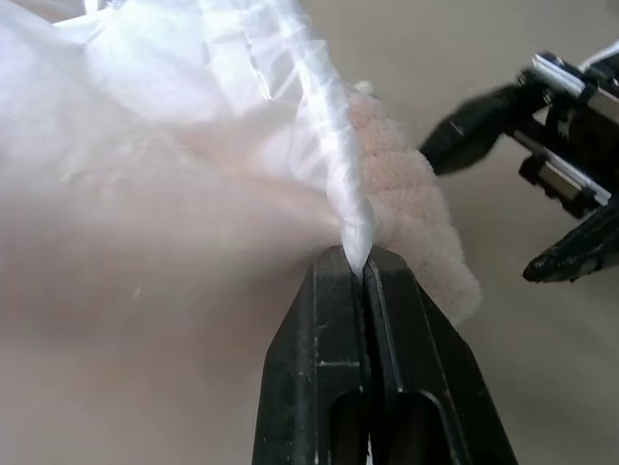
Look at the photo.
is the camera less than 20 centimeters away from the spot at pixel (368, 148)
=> Yes.
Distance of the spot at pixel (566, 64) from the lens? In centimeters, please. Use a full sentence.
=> The spot at pixel (566, 64) appears at a camera distance of 18.0 centimeters.
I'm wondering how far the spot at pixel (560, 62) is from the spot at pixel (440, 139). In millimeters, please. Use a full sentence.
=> In the real scene, the spot at pixel (440, 139) and the spot at pixel (560, 62) are separated by 62 millimeters, point to point.
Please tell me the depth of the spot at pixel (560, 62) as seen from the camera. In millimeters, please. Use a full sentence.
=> The distance from the camera to the spot at pixel (560, 62) is 181 millimeters.
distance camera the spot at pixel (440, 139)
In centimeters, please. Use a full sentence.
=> From where the picture was taken, the spot at pixel (440, 139) is about 18.2 centimeters away.
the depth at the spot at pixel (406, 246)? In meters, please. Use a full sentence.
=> The depth of the spot at pixel (406, 246) is 0.108 meters.
